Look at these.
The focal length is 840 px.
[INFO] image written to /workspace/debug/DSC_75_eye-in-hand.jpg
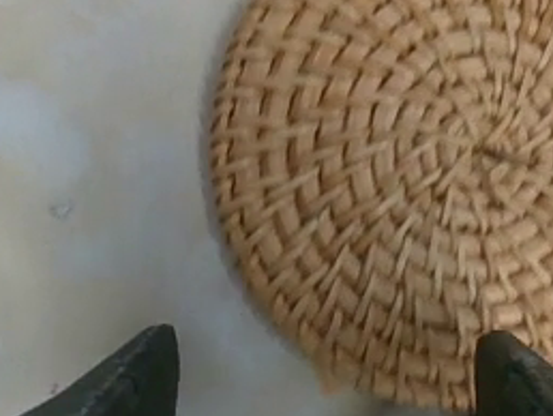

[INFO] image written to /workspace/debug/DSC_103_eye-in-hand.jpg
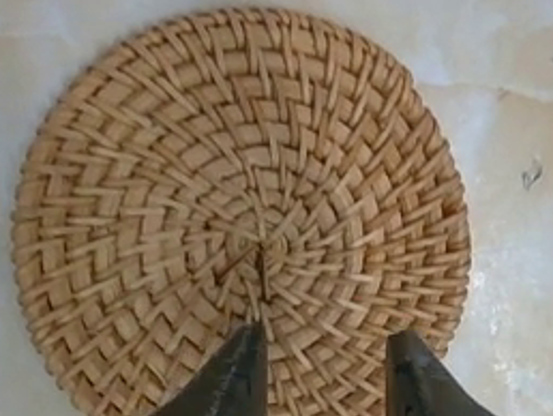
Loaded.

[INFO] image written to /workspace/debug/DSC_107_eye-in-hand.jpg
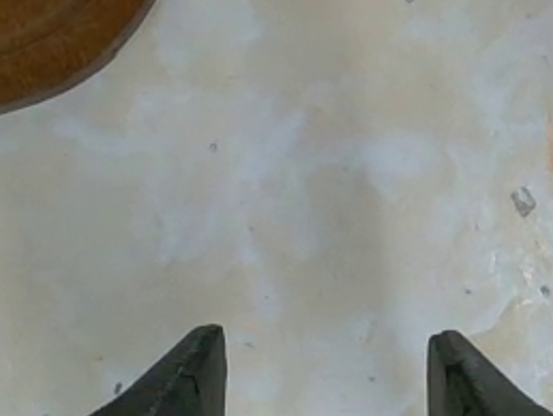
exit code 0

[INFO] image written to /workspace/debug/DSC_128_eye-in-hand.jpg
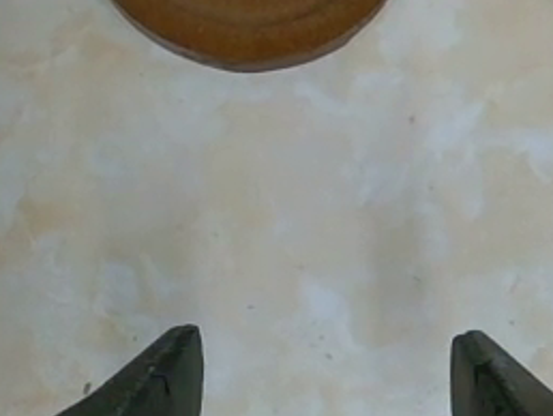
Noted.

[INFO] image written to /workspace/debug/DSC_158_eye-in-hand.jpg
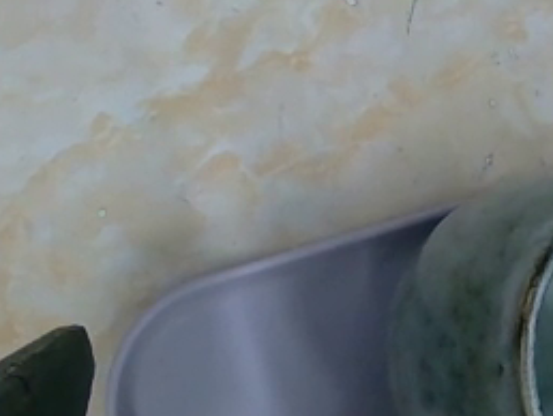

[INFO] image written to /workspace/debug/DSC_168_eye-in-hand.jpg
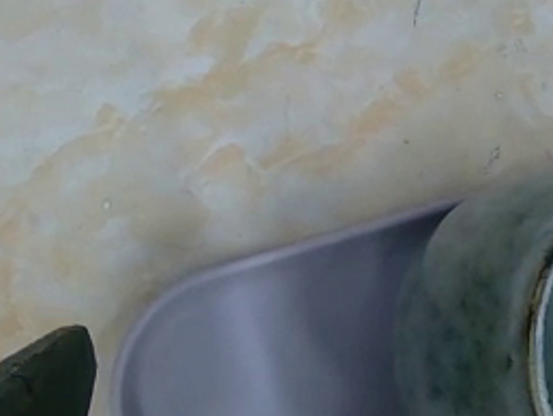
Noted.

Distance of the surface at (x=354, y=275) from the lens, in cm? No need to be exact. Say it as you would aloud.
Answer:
Twenty-five centimetres
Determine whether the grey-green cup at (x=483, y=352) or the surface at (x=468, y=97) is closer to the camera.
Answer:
The grey-green cup at (x=483, y=352)
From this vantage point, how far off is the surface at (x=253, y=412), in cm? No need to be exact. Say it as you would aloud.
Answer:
Twenty-four centimetres
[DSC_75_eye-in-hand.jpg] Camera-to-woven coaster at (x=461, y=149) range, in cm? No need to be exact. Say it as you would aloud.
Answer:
Sixteen centimetres
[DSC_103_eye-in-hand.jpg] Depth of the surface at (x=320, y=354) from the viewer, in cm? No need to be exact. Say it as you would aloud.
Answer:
Eighteen centimetres
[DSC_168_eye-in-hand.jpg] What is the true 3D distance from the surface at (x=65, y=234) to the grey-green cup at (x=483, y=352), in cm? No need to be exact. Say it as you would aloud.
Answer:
Twelve centimetres
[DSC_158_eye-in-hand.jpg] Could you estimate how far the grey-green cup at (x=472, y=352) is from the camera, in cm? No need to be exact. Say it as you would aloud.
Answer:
Eighteen centimetres
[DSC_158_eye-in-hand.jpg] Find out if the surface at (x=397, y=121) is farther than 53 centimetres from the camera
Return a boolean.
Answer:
False
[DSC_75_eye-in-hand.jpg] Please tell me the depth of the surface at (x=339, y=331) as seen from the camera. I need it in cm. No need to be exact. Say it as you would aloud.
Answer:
Fifteen centimetres
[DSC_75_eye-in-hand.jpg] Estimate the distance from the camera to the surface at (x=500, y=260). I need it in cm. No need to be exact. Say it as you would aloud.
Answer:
Sixteen centimetres
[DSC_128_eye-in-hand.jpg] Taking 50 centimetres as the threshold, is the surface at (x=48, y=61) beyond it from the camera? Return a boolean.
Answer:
False
